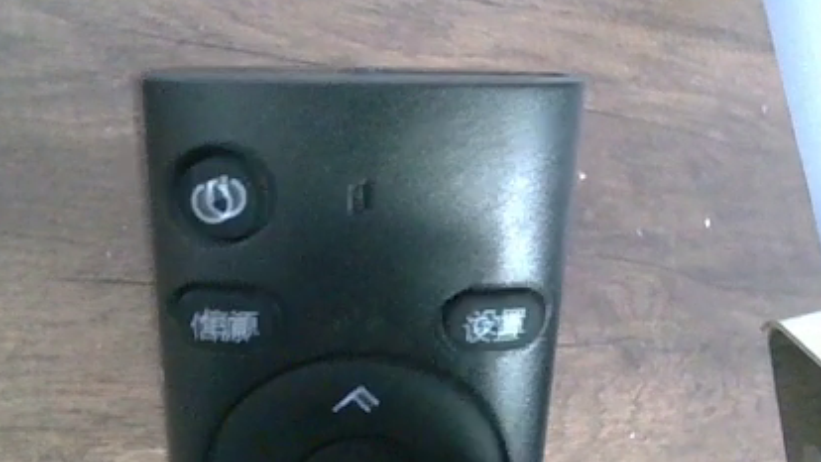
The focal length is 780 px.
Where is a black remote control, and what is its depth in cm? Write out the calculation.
Pixel: (359, 223)
Edges: (167, 408), (546, 408)
Size in pixels = 546 - 167 = 379 px
Real size ≈ 3.9 cm
Depth = focal length · real size / size in pixels = 780 · 3.9 / 379 = 8.0 cm
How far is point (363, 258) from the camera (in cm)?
7.4
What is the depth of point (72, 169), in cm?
24.5
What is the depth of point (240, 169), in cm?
7.2
